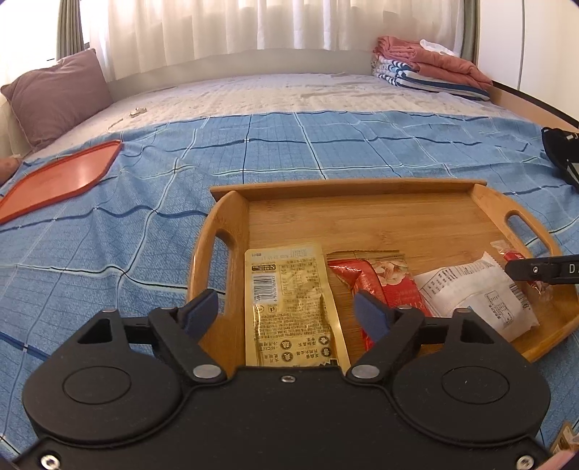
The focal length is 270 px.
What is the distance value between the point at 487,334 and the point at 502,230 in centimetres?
26.5

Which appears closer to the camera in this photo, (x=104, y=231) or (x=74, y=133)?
(x=104, y=231)

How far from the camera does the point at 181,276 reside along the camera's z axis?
0.709ft

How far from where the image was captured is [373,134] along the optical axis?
1.590 ft

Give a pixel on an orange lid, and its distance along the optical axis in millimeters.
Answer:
[61, 177], 415 millimeters

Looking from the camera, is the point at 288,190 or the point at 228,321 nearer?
the point at 228,321

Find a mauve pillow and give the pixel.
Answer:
[58, 98]

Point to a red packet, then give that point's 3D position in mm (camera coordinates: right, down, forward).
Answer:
(383, 282), at (61, 35, 163)

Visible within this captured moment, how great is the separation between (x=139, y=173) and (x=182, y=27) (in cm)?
120.4

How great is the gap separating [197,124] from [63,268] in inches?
17.90

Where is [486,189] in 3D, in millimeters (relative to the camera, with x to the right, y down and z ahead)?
(266, -52, 291)

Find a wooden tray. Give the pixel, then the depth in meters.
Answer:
[362, 217], 0.273 meters

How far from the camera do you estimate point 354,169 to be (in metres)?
0.38

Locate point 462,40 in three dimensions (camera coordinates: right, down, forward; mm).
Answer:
(1075, -1163, 1104)

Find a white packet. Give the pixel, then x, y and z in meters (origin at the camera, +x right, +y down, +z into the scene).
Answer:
(474, 293), at (0.129, 0.046, 0.152)

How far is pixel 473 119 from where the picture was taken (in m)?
0.64

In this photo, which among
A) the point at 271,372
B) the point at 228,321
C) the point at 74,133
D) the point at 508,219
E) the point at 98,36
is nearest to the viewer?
the point at 271,372

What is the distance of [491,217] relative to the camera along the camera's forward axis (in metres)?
0.27

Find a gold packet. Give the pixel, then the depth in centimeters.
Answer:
(289, 300), 18.7 centimeters

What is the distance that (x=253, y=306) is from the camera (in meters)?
0.18

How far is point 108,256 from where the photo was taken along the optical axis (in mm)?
232

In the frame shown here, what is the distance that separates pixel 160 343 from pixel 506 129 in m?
0.94

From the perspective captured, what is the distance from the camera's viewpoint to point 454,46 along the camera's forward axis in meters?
1.16
